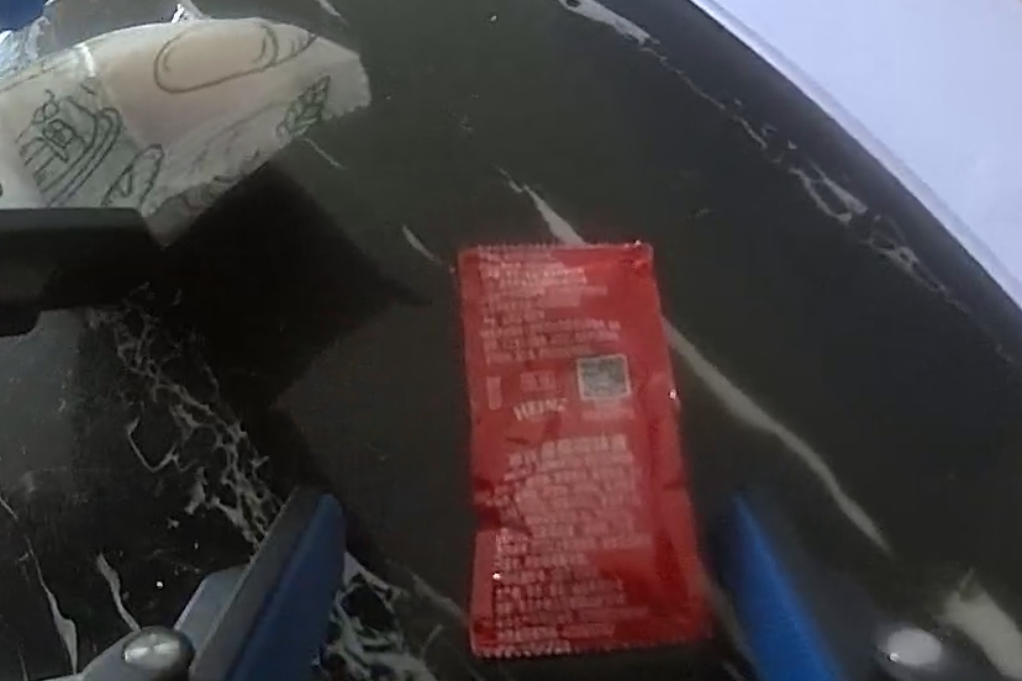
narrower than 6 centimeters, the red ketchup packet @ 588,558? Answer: Yes.
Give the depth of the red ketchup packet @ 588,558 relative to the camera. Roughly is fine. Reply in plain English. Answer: The red ketchup packet @ 588,558 sits about 12 centimeters away.
